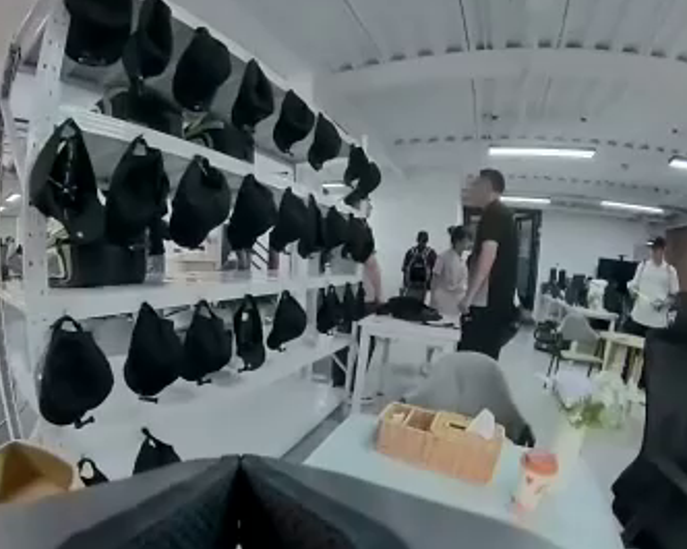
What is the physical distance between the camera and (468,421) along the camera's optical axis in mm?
797

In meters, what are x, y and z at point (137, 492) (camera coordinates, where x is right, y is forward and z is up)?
(-0.052, 0.060, -0.060)

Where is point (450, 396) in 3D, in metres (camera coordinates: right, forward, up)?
(0.466, 1.299, -0.498)

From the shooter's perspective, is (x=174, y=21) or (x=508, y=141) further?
(x=508, y=141)

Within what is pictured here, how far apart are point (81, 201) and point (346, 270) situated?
6.096 feet

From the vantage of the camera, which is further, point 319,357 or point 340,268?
point 340,268

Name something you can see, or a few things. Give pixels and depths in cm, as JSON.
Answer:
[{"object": "container", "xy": [25, 473], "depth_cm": 14.7}]

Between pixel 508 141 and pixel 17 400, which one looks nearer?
pixel 17 400

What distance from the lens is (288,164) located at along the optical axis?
2344 mm

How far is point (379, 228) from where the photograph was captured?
18.049 feet

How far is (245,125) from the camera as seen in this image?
98.7cm

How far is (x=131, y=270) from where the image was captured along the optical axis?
2.630ft

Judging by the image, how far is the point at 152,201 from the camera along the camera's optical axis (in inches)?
24.61

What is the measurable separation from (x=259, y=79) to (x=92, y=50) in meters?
0.588

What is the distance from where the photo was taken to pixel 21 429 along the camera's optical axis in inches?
26.12

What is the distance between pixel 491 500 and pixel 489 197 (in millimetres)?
2048

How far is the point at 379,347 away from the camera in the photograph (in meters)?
2.780

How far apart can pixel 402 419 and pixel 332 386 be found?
166.6 centimetres
